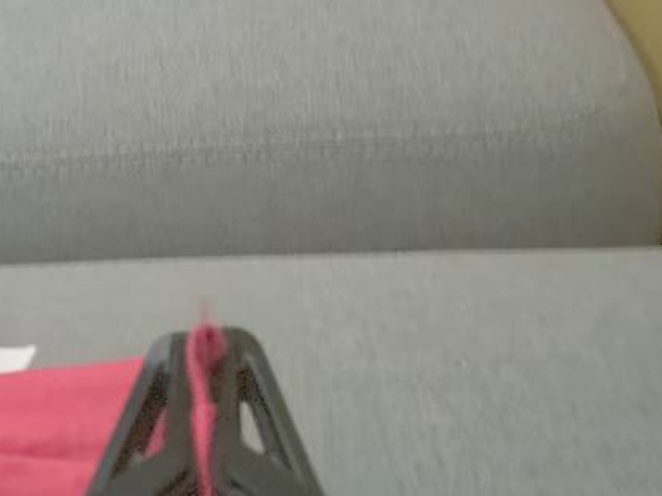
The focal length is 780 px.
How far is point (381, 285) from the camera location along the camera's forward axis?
0.29m

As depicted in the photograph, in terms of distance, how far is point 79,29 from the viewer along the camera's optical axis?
440 millimetres

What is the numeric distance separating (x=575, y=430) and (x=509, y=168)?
21.1cm

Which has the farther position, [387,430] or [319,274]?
[319,274]

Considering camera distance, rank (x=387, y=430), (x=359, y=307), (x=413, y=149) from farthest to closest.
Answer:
1. (x=413, y=149)
2. (x=359, y=307)
3. (x=387, y=430)

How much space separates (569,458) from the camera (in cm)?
22.5

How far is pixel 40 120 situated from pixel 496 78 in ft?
0.79

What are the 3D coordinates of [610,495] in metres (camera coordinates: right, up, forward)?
(0.072, -0.065, 0.215)

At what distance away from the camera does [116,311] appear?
0.897ft

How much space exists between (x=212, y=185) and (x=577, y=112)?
19.2 centimetres

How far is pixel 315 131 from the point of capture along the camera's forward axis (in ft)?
1.33

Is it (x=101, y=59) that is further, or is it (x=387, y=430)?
(x=101, y=59)

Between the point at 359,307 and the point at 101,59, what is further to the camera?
the point at 101,59

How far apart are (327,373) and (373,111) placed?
19.9cm

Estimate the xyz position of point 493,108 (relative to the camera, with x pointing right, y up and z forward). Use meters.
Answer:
(0.081, 0.071, 0.423)

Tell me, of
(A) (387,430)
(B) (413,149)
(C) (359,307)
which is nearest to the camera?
(A) (387,430)

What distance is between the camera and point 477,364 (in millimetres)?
254

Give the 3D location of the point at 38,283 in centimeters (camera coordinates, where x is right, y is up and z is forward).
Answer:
(-11.9, -1.4, 30.5)

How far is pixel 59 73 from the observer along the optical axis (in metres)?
0.42

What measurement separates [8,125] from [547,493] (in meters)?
0.32

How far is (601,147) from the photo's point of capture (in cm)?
43.7

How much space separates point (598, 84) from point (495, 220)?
9.3 cm

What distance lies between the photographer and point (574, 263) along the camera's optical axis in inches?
12.23
